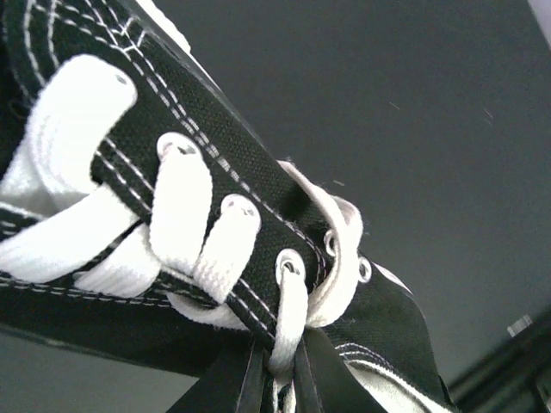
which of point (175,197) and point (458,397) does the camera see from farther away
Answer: point (458,397)
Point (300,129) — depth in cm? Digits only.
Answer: 36.1
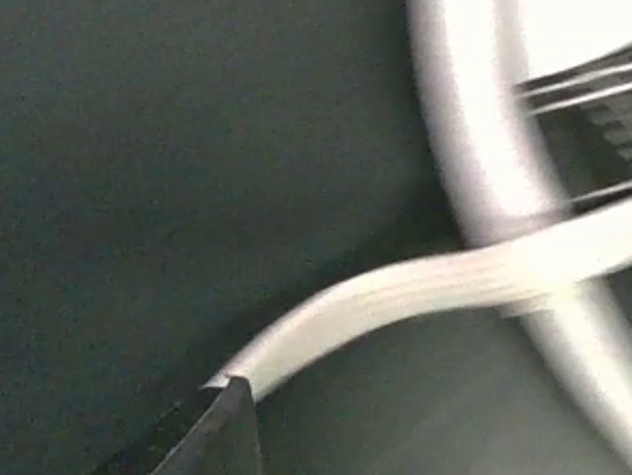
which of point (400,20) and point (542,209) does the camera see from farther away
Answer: point (400,20)
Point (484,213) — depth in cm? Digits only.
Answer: 13.7
